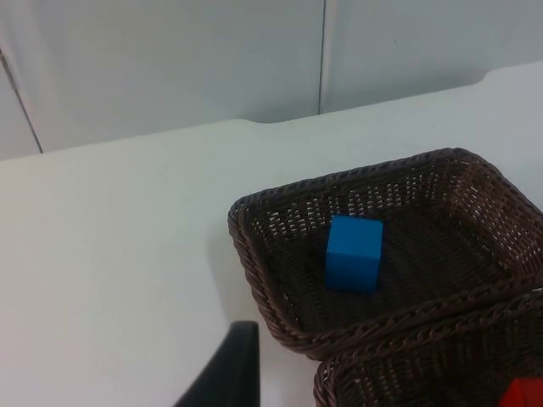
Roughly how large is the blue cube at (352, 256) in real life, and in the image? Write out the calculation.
True size ≈ 7.1 cm
Edge pixels: (348, 290), (358, 217)
Size in pixels = √((358 − 348)² + (290 − 217)²) = 74 px
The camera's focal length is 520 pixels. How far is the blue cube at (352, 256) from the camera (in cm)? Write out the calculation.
Distance from the camera = focal length × true size / size in pixels = 520 × 7.1 / 74 = 49.9 cm
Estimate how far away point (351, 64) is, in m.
0.753
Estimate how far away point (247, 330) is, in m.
0.132
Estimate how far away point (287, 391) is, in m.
0.450
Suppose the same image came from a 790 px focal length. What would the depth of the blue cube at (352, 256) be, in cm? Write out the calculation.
Distance from the camera = focal length × true size / size in pixels = 790 × 7.1 / 74 = 75.8 cm
